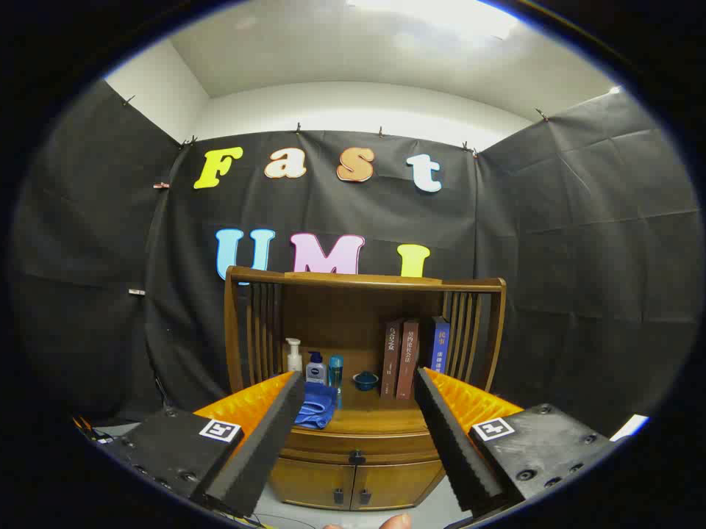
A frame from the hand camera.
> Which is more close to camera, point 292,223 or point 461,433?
Point 461,433.
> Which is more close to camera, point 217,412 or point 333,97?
Point 217,412.
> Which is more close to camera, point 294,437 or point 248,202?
Point 294,437.
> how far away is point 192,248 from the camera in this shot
Roughly 1.101 m.
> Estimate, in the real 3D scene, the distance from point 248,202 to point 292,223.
Roughly 0.295 m.
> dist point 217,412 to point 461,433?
Roughly 0.103 m.
